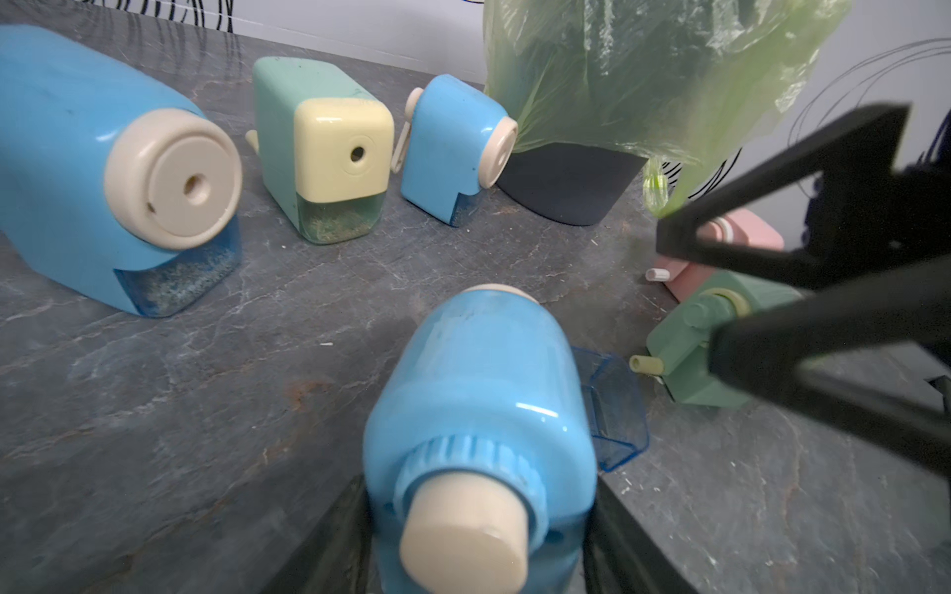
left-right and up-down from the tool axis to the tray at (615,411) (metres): right: 0.089; down: 0.063
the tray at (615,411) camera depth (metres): 0.207
